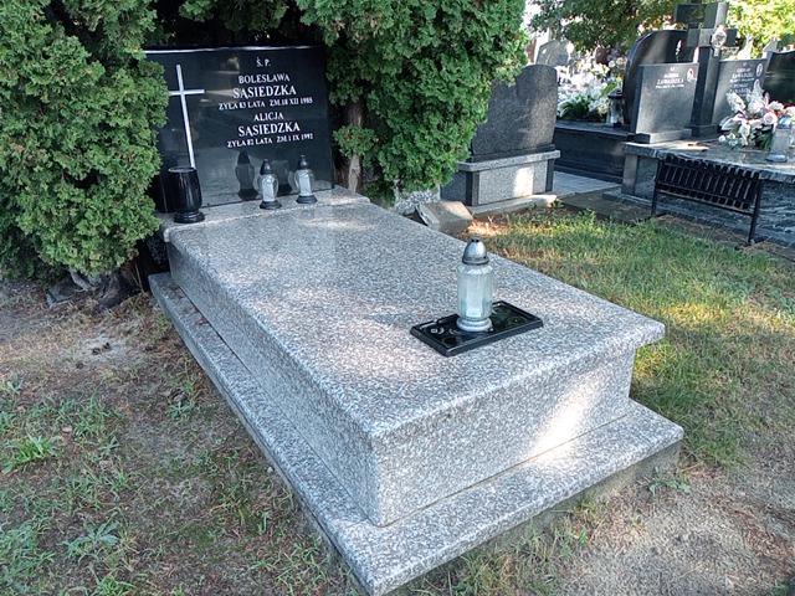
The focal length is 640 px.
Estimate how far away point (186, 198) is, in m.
2.918
